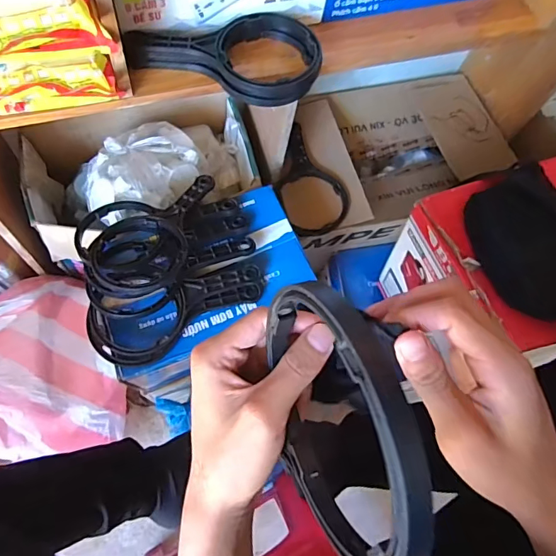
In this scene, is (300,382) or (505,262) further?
(505,262)

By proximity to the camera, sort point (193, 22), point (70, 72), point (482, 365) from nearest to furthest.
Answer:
point (482, 365) < point (70, 72) < point (193, 22)

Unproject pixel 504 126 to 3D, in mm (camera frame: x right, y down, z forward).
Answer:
(448, -307, 930)

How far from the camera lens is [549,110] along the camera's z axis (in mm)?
1038

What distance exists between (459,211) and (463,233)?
0.034 m

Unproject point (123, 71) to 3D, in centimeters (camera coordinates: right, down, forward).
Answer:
(-18.1, -24.3, 48.4)

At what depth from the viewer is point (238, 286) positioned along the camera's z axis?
647 mm

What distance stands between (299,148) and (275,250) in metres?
0.269

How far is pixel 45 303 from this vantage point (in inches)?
30.72

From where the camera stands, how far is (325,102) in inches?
35.30

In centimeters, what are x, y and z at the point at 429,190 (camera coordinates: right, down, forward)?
(29.0, -17.5, 90.2)

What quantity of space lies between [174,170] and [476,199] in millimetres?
452

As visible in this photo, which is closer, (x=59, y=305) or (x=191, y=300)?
(x=191, y=300)

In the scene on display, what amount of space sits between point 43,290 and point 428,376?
0.760m

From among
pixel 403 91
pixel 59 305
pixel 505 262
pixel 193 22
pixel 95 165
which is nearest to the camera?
pixel 193 22

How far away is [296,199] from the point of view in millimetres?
818

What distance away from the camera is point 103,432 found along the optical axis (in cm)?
81.6

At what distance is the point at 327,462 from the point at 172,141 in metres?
0.576

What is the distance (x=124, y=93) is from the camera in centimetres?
51.1

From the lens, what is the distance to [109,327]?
604 mm

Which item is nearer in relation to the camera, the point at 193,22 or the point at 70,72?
the point at 70,72

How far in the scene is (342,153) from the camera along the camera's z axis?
33.66 inches

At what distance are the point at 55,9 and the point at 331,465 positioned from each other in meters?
0.709
